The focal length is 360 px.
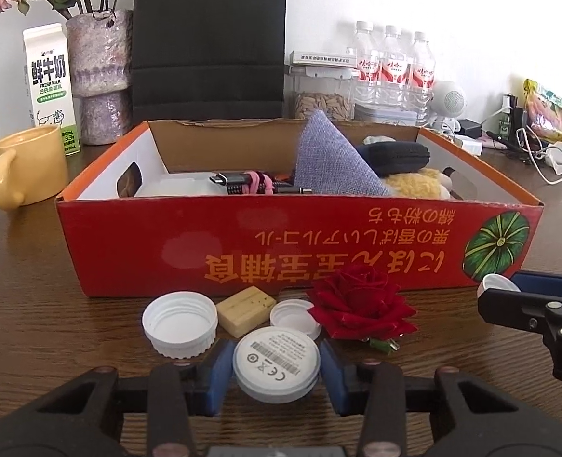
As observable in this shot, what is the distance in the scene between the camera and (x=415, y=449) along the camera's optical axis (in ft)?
0.43

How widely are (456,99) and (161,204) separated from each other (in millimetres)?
683

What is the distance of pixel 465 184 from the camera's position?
0.32m

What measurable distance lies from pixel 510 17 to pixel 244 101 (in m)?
0.68

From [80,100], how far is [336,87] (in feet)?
1.47

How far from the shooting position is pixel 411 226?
0.674 ft

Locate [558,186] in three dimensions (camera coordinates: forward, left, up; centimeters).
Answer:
(52.4, -51.9, 9.2)

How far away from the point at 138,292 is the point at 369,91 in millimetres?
591

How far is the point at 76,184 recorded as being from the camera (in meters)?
0.20

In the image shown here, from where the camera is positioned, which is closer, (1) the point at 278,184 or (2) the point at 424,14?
(1) the point at 278,184

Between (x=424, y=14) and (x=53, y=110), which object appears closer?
(x=53, y=110)

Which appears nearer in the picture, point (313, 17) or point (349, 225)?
point (349, 225)

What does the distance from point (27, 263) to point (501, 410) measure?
32.2cm

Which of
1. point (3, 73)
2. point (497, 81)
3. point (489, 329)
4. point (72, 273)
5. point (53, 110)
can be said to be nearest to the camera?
point (489, 329)

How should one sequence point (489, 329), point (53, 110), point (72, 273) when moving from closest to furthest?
point (489, 329), point (72, 273), point (53, 110)

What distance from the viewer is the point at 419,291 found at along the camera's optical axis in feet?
0.77

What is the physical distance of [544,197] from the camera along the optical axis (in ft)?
1.48

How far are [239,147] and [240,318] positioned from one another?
9.95 inches

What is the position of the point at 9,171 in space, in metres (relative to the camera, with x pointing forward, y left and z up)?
(0.298, 0.285, 0.067)

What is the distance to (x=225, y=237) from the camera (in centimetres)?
19.7

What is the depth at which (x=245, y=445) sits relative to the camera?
0.441ft

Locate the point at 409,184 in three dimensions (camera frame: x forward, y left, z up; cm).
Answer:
(25.5, -9.6, 3.4)

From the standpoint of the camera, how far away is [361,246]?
209 mm
